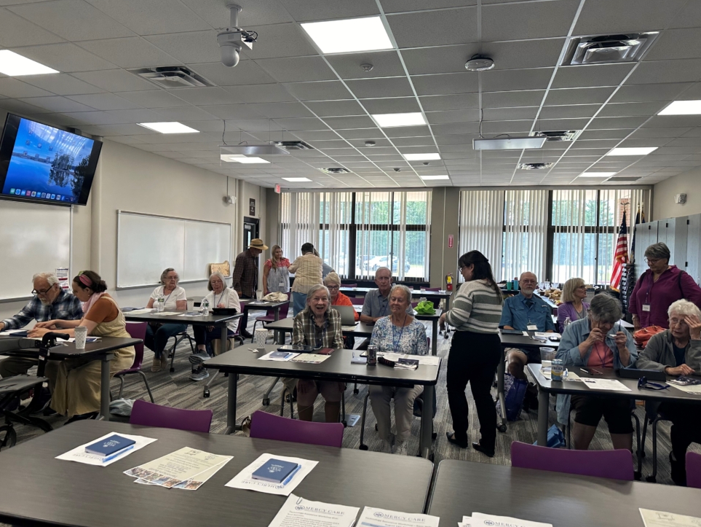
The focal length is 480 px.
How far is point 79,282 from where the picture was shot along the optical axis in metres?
4.26

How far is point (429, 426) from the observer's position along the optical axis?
319 centimetres

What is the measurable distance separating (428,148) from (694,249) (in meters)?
4.26

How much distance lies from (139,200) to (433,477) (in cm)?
744

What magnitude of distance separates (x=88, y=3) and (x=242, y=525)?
339cm

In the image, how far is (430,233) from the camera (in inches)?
473

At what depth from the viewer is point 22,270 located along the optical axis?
19.8 feet

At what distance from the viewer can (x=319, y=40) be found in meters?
3.66

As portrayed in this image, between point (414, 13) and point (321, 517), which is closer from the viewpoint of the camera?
point (321, 517)

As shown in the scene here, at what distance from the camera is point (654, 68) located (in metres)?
4.05

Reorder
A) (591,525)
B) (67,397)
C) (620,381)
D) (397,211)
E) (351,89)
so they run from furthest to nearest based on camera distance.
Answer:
(397,211)
(351,89)
(67,397)
(620,381)
(591,525)

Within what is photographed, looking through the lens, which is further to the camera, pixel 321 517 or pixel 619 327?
pixel 619 327

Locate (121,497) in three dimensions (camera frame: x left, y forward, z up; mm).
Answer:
(747, 1563, -763)

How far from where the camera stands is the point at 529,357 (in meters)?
4.63

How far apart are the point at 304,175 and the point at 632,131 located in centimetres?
627

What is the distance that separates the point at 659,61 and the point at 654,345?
233cm

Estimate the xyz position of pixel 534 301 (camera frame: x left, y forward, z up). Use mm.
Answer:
(-1878, 4871, -386)

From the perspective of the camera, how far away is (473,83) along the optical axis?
4.51m

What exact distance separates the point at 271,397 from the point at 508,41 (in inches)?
156

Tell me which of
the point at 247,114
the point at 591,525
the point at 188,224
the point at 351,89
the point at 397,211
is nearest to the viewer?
the point at 591,525

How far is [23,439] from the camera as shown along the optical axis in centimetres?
373

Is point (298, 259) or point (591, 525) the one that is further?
point (298, 259)

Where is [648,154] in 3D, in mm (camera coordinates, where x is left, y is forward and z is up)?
(-4659, 7456, 1710)
